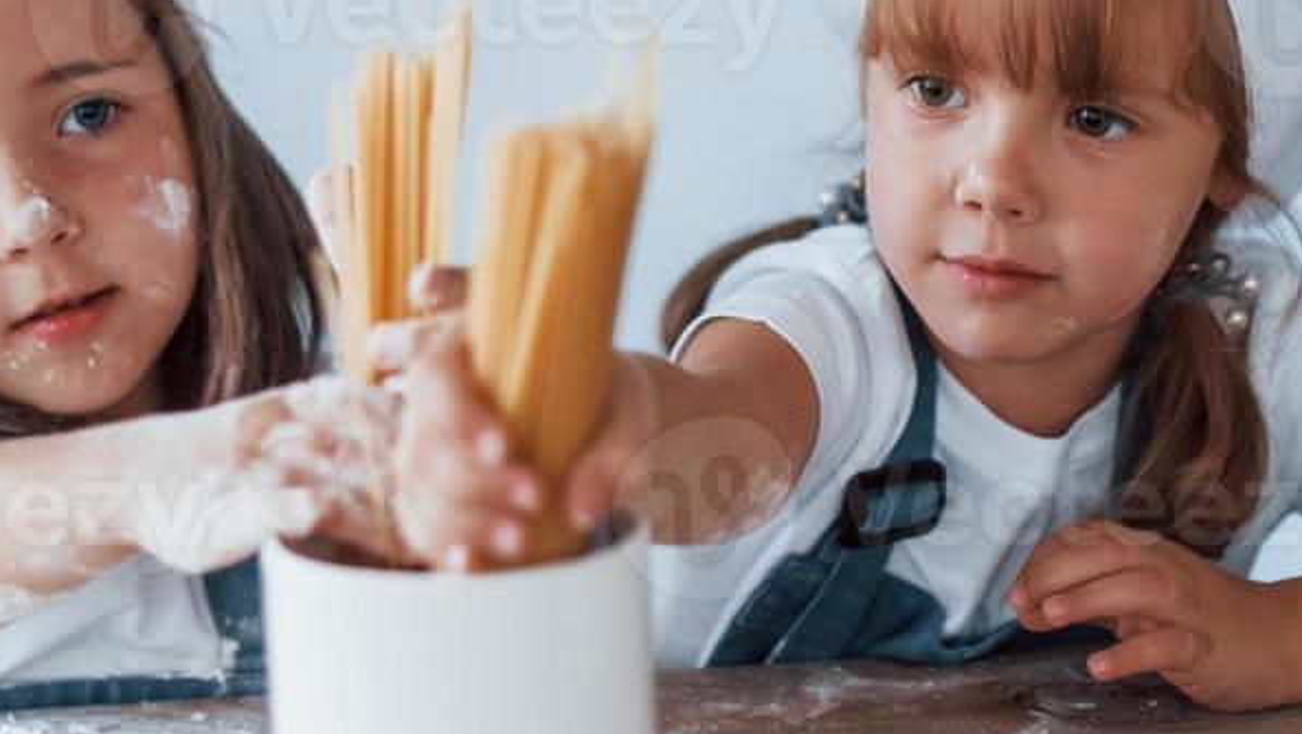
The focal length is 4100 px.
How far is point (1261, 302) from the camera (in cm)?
161.0
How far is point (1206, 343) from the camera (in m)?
1.574
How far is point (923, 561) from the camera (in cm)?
155.4
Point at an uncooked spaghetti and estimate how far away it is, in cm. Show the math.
Pixel: (558, 280)
Edge pixels: (532, 557), (648, 47)
Span in the image = √((648 - 532)² + (557 - 47)²) = 523 px
Physical span ≈ 13.4 cm
Depth = focal length · physical span / span in the image = 4100 · 13.4 / 523 = 105.0 cm
